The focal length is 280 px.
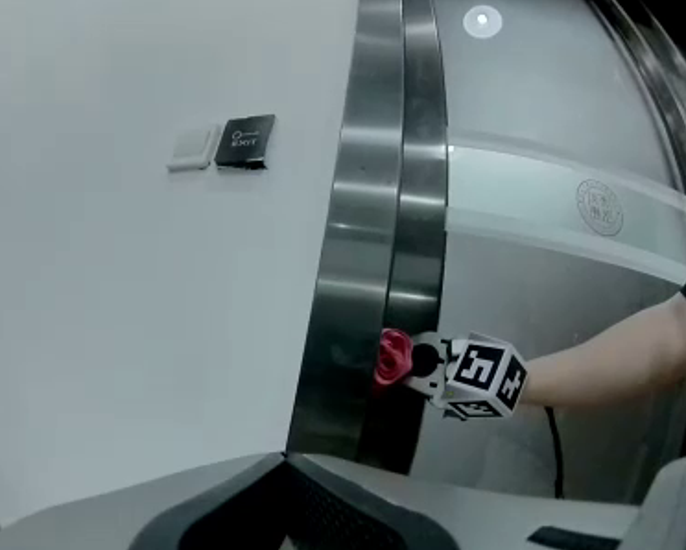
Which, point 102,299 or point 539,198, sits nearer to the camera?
point 102,299

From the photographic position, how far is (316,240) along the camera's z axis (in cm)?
34.0

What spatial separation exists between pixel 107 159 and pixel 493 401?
773mm

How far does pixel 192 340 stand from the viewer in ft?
1.07

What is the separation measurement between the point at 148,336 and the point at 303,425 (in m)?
0.26

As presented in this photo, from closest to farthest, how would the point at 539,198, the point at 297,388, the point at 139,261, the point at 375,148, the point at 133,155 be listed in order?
the point at 297,388 < the point at 375,148 < the point at 139,261 < the point at 133,155 < the point at 539,198

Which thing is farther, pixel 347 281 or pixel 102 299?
pixel 102 299

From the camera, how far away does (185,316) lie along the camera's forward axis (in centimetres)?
33.6

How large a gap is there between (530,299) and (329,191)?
402 millimetres

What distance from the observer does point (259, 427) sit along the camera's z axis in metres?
0.29

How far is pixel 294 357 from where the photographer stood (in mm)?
307

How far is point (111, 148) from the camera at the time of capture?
1.477ft

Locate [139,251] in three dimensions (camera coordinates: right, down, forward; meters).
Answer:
(-0.322, -0.043, 0.373)

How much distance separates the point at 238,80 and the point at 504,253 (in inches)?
22.63

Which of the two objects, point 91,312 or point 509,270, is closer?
point 91,312

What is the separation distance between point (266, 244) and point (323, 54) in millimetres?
363

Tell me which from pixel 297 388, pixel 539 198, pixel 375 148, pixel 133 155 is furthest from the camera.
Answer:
pixel 539 198

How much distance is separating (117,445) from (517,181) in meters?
0.87

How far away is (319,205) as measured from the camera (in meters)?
0.35

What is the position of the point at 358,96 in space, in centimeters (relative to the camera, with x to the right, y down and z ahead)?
(2.7, -23.6, 34.4)

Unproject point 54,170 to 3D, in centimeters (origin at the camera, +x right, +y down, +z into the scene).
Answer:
(-73.8, -30.3, 48.1)

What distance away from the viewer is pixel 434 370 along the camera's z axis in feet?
1.21

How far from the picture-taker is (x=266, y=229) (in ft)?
1.16
